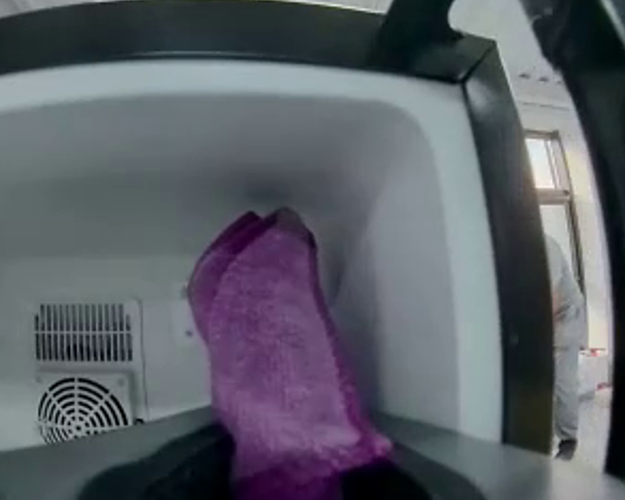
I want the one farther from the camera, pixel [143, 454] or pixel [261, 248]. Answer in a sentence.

Comparing pixel [261, 248] and pixel [143, 454], the more distant object is pixel [261, 248].

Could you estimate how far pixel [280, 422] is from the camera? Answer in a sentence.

Pixel [280, 422] sits 8.1 centimetres from the camera.

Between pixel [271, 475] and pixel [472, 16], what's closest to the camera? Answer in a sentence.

Between pixel [271, 475] and pixel [472, 16], the one closer to the camera is pixel [271, 475].

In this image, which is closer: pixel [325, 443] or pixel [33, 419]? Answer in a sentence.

Of pixel [325, 443] and pixel [33, 419], the camera is closer to pixel [325, 443].

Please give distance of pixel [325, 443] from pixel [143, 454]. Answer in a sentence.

The direct distance between pixel [325, 443] and pixel [143, 454] works out to 4.7 centimetres.

